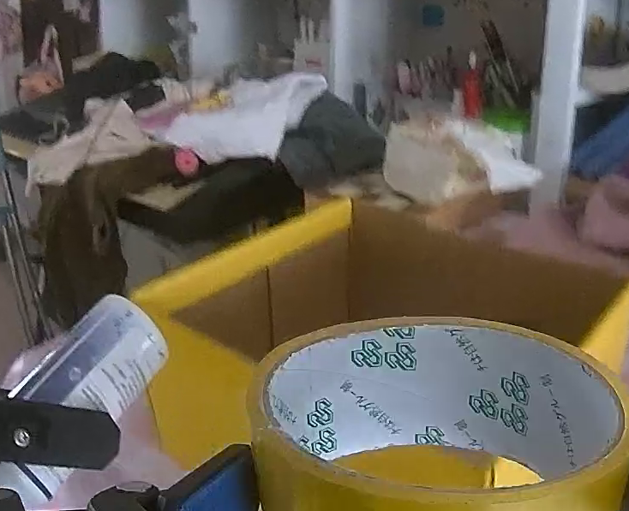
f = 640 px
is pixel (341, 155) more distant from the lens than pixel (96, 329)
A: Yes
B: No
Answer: A
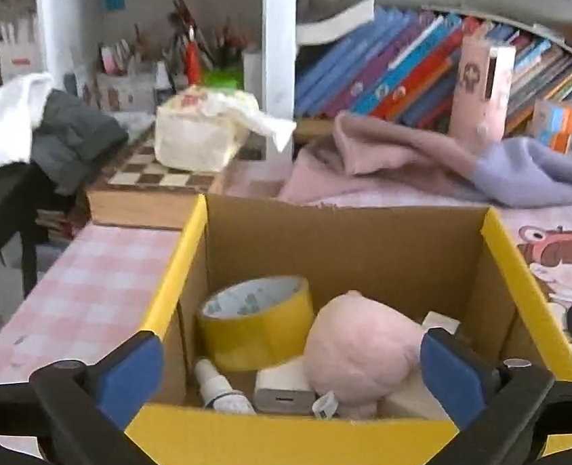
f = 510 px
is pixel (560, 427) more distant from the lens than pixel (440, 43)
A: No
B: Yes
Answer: A
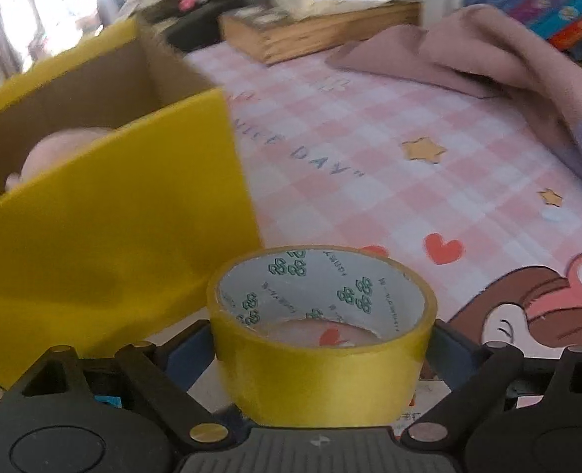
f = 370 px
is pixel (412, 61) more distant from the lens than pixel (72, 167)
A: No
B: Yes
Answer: B
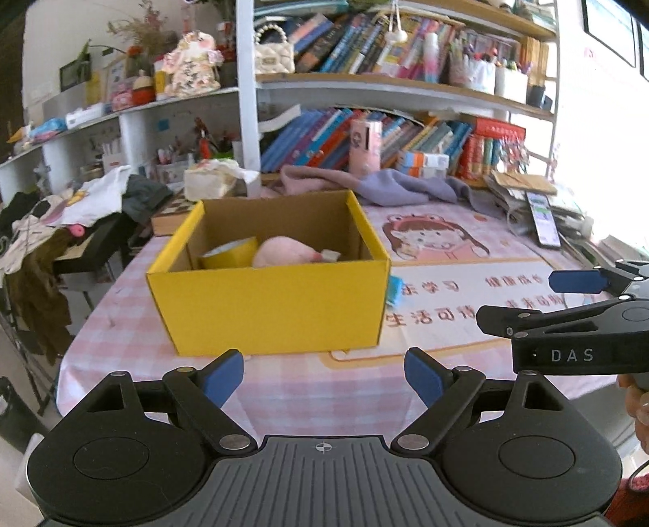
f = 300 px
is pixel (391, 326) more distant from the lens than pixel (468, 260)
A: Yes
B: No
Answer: B
